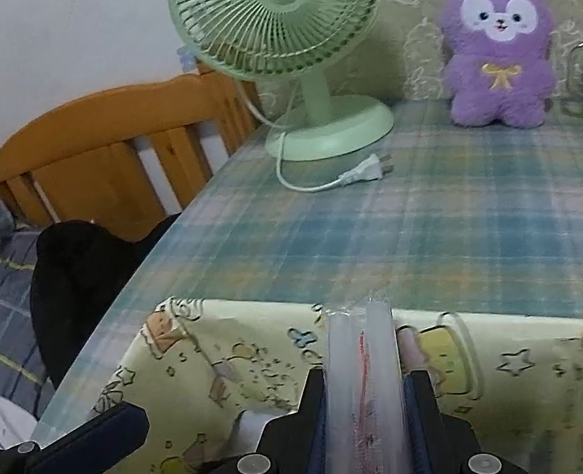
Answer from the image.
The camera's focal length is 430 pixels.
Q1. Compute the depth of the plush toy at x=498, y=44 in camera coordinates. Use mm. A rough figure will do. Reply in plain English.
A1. 413 mm, roughly.

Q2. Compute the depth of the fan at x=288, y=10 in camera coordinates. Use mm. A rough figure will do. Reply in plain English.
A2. 369 mm, roughly.

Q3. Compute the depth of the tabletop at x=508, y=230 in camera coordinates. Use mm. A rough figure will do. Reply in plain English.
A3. 316 mm, roughly.

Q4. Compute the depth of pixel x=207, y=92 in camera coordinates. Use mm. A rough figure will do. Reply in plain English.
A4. 661 mm, roughly.

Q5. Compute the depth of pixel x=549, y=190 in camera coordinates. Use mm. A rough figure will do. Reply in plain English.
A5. 343 mm, roughly.

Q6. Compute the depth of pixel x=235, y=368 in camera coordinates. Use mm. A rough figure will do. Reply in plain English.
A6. 210 mm, roughly.

